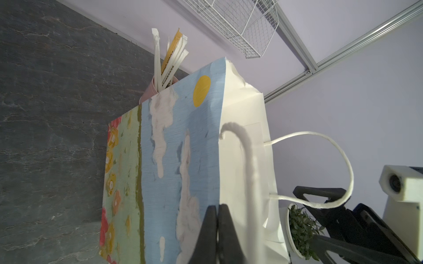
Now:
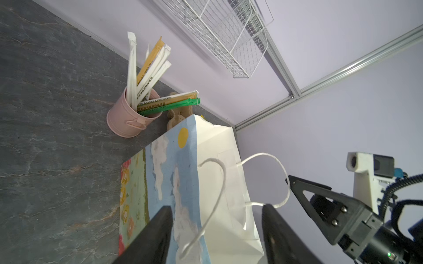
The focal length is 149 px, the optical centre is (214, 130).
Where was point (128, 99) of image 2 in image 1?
[156, 86]
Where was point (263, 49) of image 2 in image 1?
[275, 25]
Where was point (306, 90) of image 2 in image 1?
[323, 63]
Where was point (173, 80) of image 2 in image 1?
[190, 66]
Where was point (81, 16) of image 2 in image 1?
[108, 16]
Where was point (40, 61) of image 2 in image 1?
[86, 61]
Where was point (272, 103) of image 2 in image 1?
[287, 80]
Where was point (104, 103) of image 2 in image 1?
[136, 92]
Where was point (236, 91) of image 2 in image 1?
[250, 71]
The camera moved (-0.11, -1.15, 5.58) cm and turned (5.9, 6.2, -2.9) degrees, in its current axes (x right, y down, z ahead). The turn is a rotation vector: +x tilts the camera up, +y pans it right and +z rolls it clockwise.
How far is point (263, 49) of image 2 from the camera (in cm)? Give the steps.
Same point in image 1: (275, 25)
Lens distortion: small, but non-square pixels can throw off triangulation
Estimated depth ≈ 55.1 cm
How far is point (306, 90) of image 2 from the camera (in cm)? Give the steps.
Same point in image 1: (323, 63)
Lens distortion: small, but non-square pixels can throw off triangulation
Estimated depth ≈ 75.9 cm
